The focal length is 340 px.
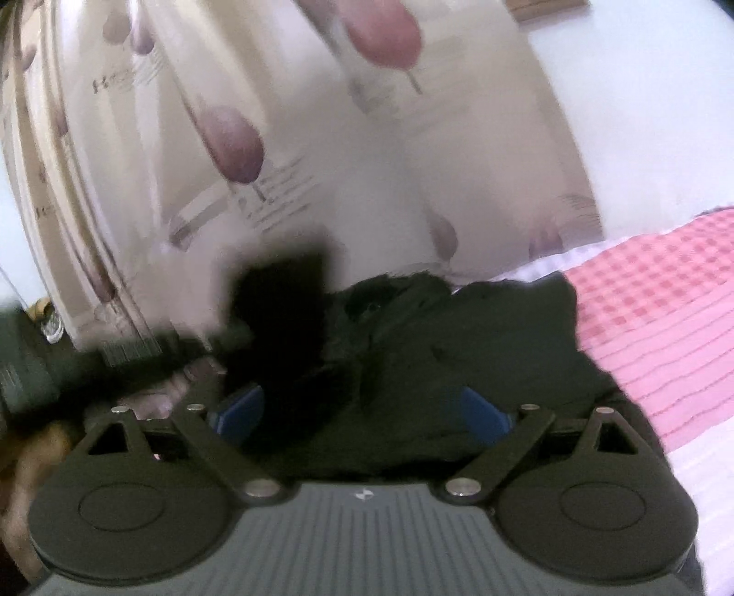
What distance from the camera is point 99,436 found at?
61 mm

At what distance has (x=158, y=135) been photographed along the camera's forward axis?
0.487m

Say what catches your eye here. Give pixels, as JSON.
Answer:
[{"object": "jacket", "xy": [458, 339]}, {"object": "pink checked bedsheet", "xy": [665, 321]}]

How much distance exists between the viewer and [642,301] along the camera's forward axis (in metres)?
0.279

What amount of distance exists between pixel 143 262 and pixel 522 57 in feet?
2.609

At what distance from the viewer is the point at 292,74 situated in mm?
357

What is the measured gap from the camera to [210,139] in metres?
0.420

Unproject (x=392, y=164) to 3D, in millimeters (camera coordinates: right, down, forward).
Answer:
(29, -183, 405)

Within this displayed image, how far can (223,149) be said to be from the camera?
0.427 m

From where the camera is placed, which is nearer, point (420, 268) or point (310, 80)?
point (310, 80)

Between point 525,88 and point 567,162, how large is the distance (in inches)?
4.29

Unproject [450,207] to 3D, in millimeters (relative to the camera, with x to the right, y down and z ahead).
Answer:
(106, -133, 425)

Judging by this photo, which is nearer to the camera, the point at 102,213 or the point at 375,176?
the point at 375,176

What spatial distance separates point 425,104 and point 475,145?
0.263 ft

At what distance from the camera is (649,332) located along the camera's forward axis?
240 mm

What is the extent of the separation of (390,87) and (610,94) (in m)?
0.293

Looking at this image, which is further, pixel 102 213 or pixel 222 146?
pixel 102 213

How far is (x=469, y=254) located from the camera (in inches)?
17.97
